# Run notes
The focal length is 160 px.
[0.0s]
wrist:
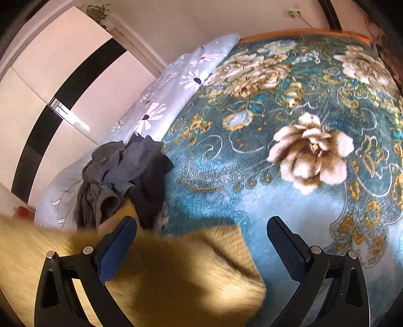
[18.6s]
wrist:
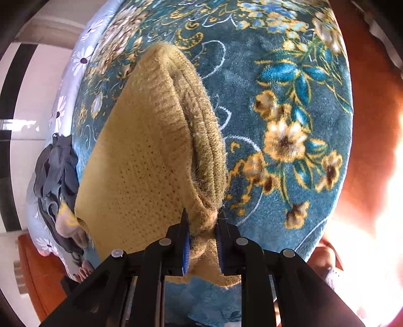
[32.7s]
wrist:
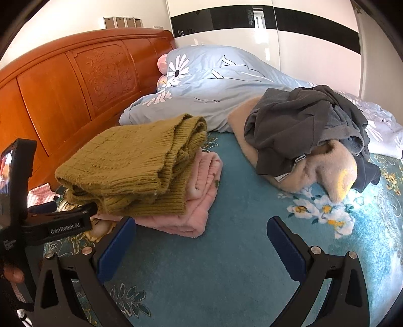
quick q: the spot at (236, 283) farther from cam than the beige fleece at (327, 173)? no
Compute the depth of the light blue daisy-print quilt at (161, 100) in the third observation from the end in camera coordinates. 633 millimetres
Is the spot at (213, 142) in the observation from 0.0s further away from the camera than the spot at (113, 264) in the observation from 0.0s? yes
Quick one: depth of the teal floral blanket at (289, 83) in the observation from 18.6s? 114 millimetres
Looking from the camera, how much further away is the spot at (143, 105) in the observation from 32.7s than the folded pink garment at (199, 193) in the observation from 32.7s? 329 millimetres
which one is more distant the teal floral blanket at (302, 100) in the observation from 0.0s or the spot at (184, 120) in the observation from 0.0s the spot at (184, 120) in the observation from 0.0s
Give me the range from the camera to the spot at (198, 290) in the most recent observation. 180 millimetres
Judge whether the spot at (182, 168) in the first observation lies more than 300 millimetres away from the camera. yes
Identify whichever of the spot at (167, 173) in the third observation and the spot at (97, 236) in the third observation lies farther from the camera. the spot at (97, 236) in the third observation
